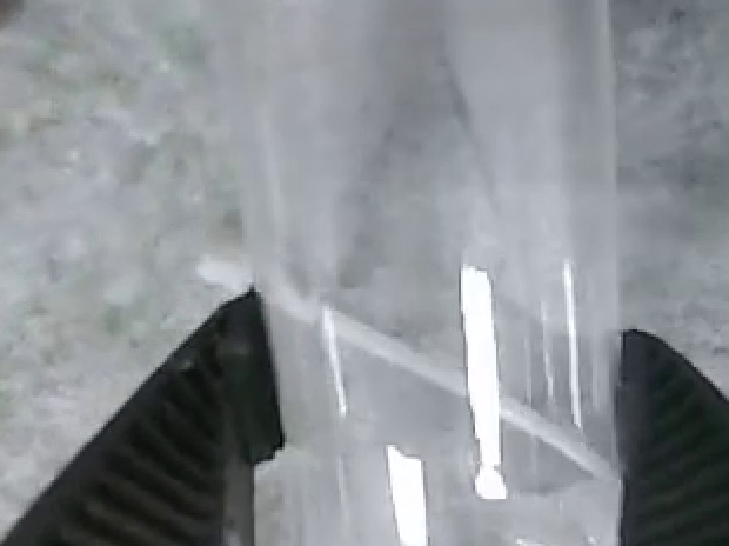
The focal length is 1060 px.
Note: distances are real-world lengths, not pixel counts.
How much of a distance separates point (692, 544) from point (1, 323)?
10.5 centimetres

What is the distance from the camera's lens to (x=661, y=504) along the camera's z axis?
0.332 feet

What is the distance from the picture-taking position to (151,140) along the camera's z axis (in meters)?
0.144

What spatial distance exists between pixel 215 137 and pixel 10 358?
0.048 m

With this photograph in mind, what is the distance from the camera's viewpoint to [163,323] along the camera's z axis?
155 millimetres

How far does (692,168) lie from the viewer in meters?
0.132

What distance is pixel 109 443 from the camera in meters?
0.109

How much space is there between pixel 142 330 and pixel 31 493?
3.4cm

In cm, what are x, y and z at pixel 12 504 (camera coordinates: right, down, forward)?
(-5.3, 3.5, 17.2)

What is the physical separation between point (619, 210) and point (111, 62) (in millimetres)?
68

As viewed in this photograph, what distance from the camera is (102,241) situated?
0.497 ft

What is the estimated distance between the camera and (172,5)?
13.6cm

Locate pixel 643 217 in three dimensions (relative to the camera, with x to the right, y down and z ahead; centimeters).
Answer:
(3.6, -0.7, 13.4)

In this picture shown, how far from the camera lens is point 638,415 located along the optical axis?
0.116m

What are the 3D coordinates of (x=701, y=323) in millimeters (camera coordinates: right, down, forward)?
(46, 7, 141)

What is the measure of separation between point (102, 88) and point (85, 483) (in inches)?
2.31

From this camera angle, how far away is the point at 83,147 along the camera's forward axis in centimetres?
14.6

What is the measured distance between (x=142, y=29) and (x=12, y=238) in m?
0.036
